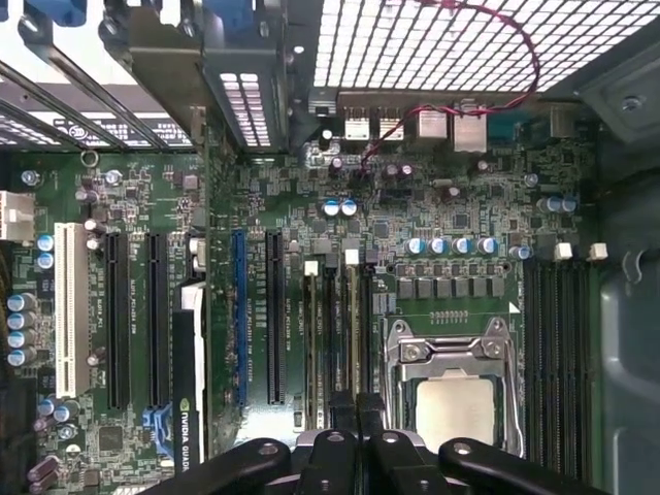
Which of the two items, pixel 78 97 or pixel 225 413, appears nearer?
pixel 78 97

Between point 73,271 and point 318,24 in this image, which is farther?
point 73,271

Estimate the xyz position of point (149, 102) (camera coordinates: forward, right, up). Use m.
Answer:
(0.152, -0.067, 0.057)

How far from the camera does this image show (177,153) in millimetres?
216

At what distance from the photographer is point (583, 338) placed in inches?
9.04

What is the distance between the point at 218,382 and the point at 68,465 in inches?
4.82

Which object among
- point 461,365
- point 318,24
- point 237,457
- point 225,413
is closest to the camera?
point 237,457

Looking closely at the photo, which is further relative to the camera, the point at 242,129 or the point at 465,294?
the point at 465,294

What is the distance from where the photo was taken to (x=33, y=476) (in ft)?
0.647

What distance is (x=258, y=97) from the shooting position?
144mm

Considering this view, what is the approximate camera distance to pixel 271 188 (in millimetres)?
220

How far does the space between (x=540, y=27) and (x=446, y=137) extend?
0.068 metres

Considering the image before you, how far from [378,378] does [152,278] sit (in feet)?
0.431

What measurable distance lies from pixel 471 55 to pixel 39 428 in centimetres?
25.7

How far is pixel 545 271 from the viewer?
0.228m

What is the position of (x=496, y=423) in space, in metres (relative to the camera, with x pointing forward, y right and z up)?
(0.223, 0.093, -0.094)

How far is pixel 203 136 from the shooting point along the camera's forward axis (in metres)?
0.152

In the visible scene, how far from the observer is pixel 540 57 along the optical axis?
0.520 ft

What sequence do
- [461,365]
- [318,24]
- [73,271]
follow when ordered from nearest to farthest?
1. [318,24]
2. [73,271]
3. [461,365]

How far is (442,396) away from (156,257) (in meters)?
0.168

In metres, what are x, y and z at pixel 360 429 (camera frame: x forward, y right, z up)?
(0.129, 0.010, -0.056)

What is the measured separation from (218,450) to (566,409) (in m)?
0.192

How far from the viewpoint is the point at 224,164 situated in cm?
17.2
